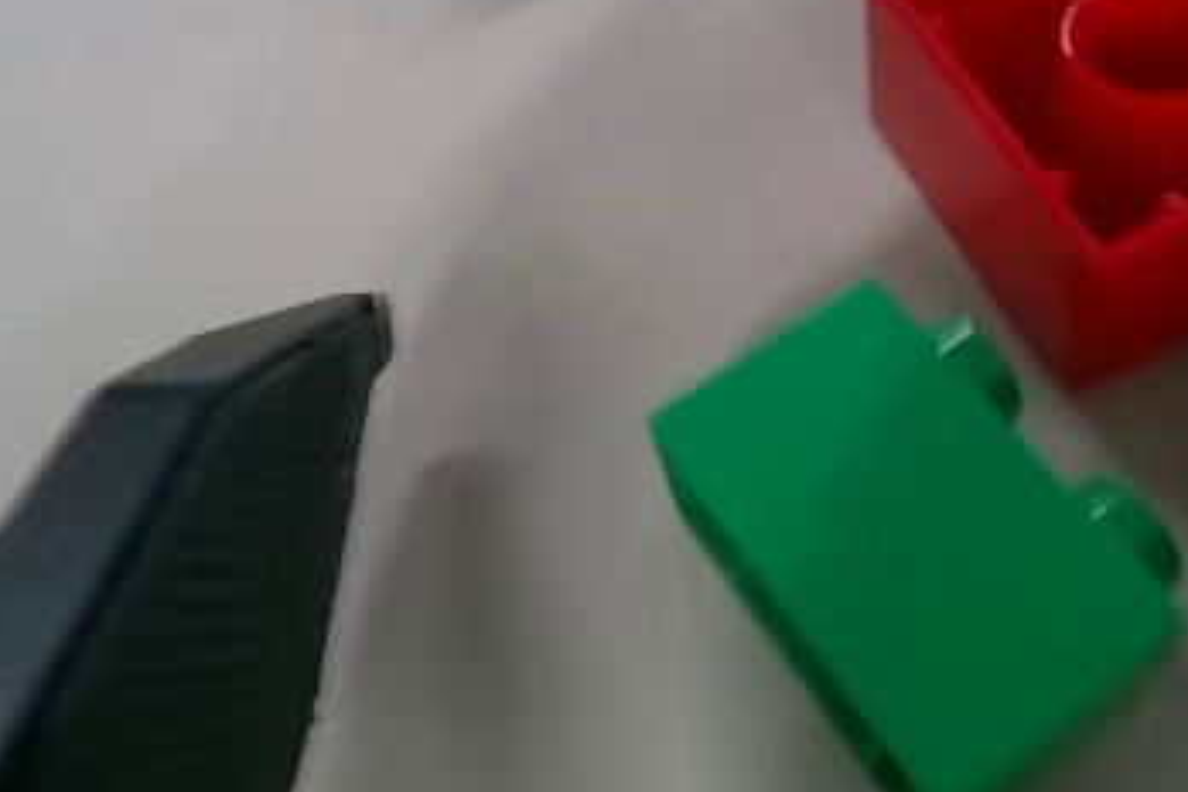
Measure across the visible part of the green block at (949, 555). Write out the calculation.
Physical size ≈ 3.3 cm
Edge pixels: (783, 330), (1076, 728)
Size in the image = √((1076 − 783)² + (728 − 330)²) = 494 px
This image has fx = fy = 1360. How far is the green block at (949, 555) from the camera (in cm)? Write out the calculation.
Depth = focal length × physical size / size in the image = 1360 × 3.3 / 494 = 9.1 cm
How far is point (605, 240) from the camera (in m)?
0.122
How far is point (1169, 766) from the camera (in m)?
0.092
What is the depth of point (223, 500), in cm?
7.2
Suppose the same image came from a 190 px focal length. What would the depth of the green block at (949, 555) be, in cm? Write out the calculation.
Depth = focal length × physical size / size in the image = 190 × 3.3 / 494 = 1.3 cm
